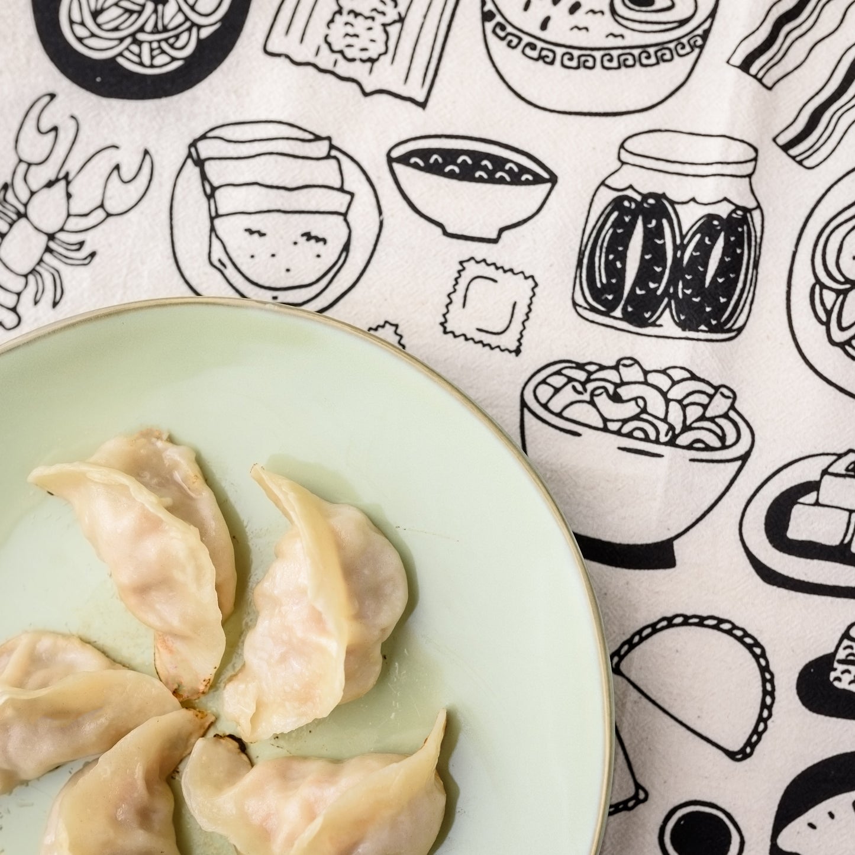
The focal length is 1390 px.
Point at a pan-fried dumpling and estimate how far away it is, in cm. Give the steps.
Location: (315, 615)
Opposite edges: (277, 733), (346, 505)
Size in pixels = sqrt((346 - 277)^2 + (733 - 505)^2) = 238 px
True size: about 7.5 cm
Depth = focal length * true size / size in pixels = 1390 * 7.5 / 238 = 43.8 cm
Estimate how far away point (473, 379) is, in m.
0.455
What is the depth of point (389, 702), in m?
0.440
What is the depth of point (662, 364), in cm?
45.0
